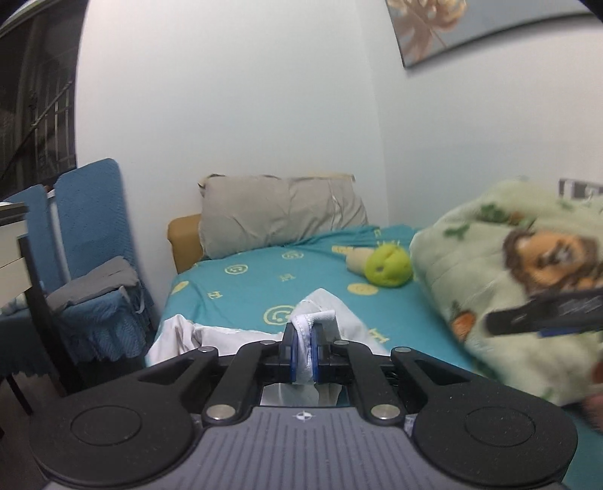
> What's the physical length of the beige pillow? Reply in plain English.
At its longest, the beige pillow measures roughly 63.8 cm.
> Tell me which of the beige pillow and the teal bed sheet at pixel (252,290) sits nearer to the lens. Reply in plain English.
Of the beige pillow and the teal bed sheet at pixel (252,290), the lower depth value goes to the teal bed sheet.
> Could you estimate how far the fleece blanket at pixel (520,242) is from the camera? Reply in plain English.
Along the camera's viewing axis, the fleece blanket at pixel (520,242) is 30.8 cm out.
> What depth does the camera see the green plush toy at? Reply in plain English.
The estimated depth of the green plush toy from the camera is 64.8 cm.
